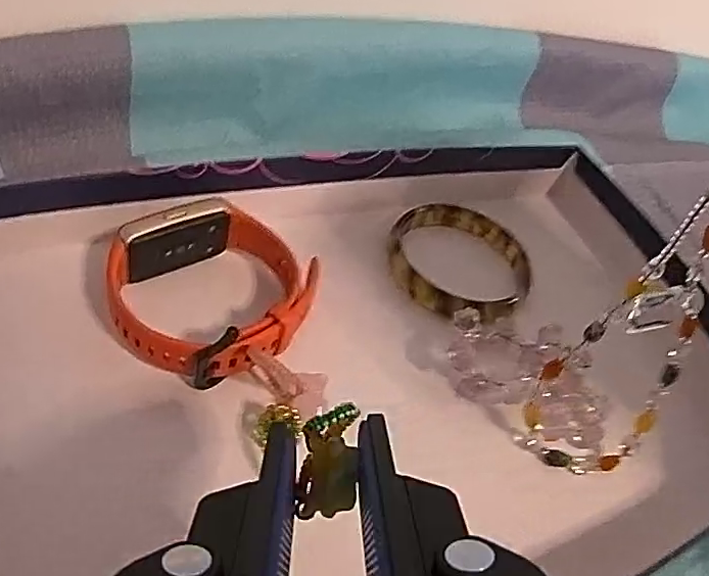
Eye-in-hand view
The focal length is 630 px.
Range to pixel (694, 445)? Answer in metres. 0.220 m.
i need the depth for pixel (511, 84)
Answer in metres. It's 0.379 m away.
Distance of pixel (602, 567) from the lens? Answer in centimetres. 17.7 cm from the camera.
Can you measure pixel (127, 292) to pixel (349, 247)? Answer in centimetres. ~8.9 cm
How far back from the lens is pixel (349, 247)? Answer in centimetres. I'd estimate 24.9 cm.
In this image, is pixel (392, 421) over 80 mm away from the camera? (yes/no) yes
